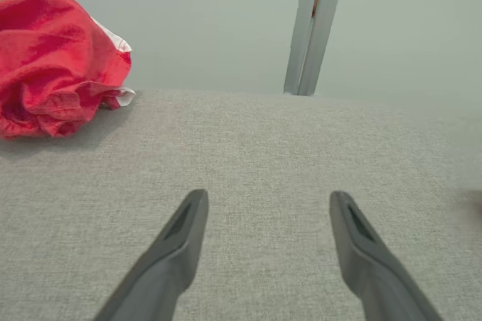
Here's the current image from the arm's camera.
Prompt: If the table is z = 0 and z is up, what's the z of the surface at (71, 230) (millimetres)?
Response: 0

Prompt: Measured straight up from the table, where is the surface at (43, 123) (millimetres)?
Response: 25

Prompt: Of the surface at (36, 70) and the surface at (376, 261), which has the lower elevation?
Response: surface at (36, 70)

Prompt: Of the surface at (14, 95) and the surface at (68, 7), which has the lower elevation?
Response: surface at (14, 95)

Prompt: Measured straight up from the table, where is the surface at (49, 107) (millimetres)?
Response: 39

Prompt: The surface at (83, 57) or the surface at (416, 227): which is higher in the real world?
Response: surface at (83, 57)

